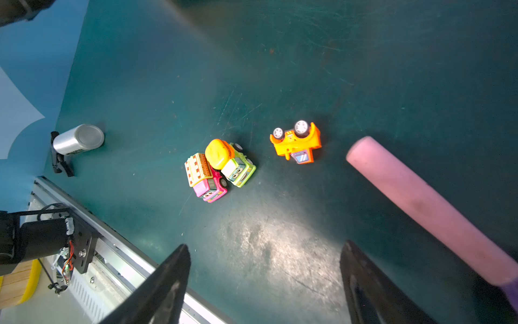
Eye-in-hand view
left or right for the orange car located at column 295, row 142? For the orange car located at column 295, row 142, it's right.
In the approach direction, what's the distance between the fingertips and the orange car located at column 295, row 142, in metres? Looks like 0.085 m.
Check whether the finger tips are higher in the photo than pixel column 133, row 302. Yes.
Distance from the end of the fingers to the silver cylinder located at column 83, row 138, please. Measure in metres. Distance is 0.428 m.
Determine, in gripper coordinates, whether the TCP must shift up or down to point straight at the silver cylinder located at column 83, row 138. Shift down.
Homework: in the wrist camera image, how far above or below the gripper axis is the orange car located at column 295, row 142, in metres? Around 0.020 m up, I think.
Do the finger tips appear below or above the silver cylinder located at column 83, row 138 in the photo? In the photo, the finger tips are below the silver cylinder located at column 83, row 138.
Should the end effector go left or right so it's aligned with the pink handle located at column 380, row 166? Should be right.
